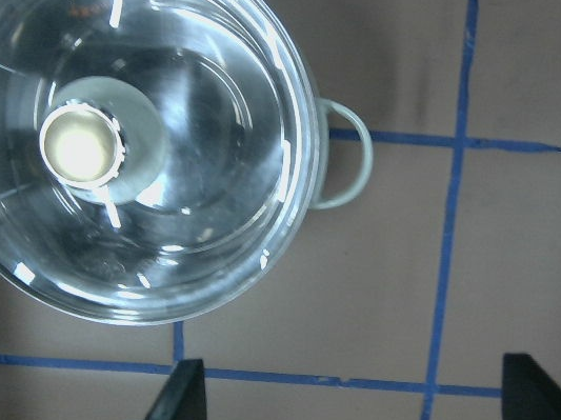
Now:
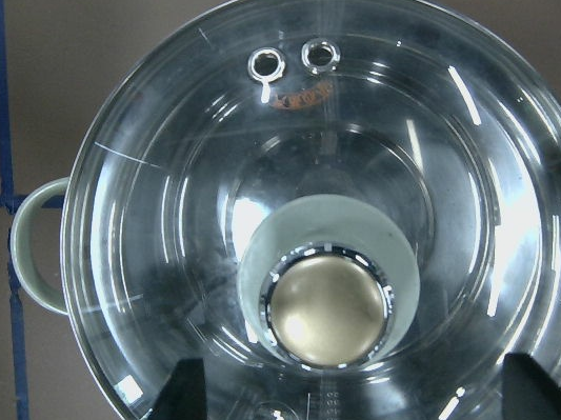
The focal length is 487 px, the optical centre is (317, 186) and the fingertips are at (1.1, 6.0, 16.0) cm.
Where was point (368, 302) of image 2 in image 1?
[104, 141]
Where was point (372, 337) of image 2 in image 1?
[105, 164]
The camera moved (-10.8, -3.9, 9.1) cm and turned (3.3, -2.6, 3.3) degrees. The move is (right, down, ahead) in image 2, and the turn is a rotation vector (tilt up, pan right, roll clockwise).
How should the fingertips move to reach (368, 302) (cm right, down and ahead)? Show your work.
Same point in image 1: (104, 141)
Lens distortion: small
With the camera's turn undone = (104, 141) rotated by (-3.3, 2.6, -3.3) degrees = (129, 181)
Disparity in x = 129 - 368 = -239 px
Pixels from centre = 129 - 317 = -188 px
Depth = (focal length * move right - pixels from centre * move ahead) / disparity = (487 * (-10.8) - (-188) * 9.1) / (-239) = (-5259.6 - (-1710.8)) / (-239) = -3548.8 / (-239) = 14.8 cm
Right of the camera = (x - centre x) * depth / focal length = (368 - 317) * 14.8 / 487 = 1.5 cm
Down from the camera = (y - centre y) * depth / focal length = (302 - 186) * 14.8 / 487 = 3.5 cm
From the fingertips = (right, down, depth) - fingertips = (1.5, 3.5, 14.8) - (1.1, 6.0, 16.0) = (0.4, -2.5, -1.2) cm
Between the fingers? no
